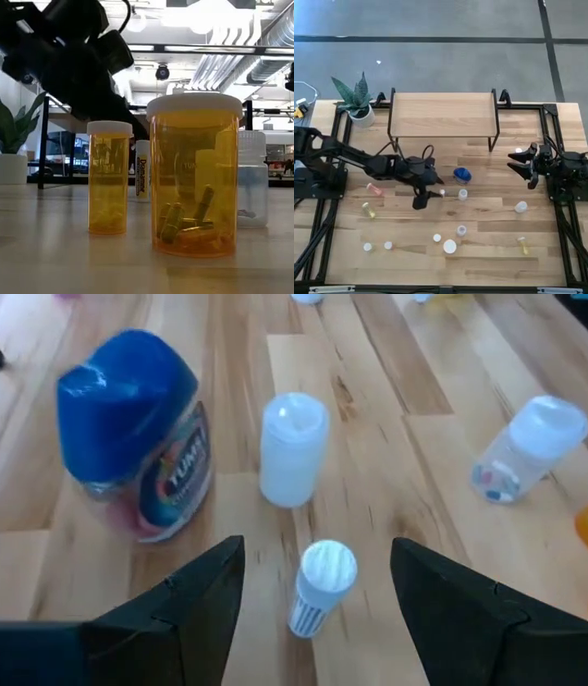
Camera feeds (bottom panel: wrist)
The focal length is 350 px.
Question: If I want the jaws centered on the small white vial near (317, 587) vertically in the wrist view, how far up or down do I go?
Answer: Down by 0.010m.

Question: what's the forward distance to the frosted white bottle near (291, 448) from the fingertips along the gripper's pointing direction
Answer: 0.067m.

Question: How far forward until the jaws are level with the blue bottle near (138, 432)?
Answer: 0.032m.

